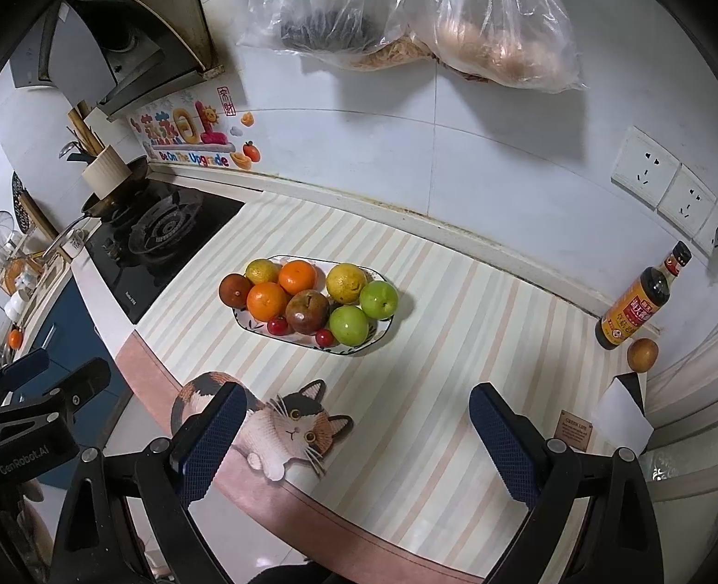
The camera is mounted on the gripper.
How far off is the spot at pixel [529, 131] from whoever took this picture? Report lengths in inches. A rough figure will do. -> 11
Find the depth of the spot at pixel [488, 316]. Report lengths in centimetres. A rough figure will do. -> 43
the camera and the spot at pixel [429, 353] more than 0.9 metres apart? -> no
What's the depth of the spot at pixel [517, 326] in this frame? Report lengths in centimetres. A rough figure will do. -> 42
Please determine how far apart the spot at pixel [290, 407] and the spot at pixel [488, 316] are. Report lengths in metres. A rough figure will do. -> 0.34
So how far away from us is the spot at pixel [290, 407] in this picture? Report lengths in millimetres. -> 376
